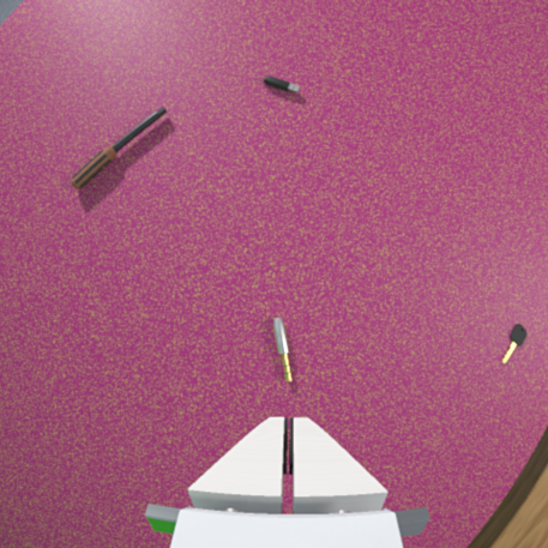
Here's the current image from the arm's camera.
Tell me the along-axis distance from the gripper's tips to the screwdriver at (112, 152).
24.2 centimeters.
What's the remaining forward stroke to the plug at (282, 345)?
17.1 centimeters.
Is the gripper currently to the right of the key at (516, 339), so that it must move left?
No.
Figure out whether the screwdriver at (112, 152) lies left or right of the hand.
Left.
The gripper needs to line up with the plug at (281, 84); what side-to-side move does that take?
Left by 1.1 centimeters.
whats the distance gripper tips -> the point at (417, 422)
26.3 centimeters.
